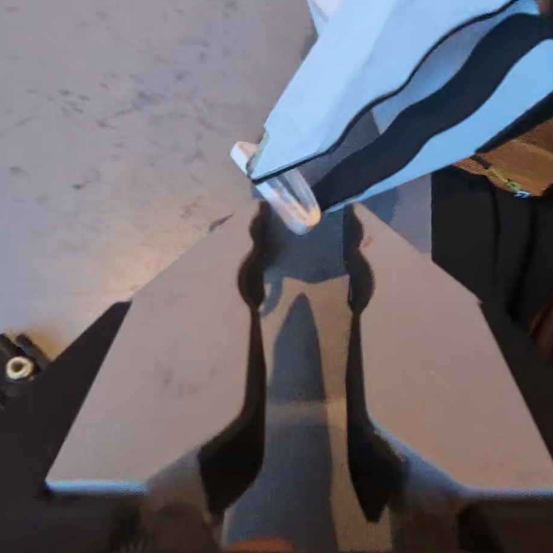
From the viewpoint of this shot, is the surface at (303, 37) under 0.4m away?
yes
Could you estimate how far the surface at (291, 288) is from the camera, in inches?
7.4in
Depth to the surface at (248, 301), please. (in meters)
0.106m
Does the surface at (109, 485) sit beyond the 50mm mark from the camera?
yes
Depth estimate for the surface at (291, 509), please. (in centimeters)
16.2cm
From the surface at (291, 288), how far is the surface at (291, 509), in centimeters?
7.5cm
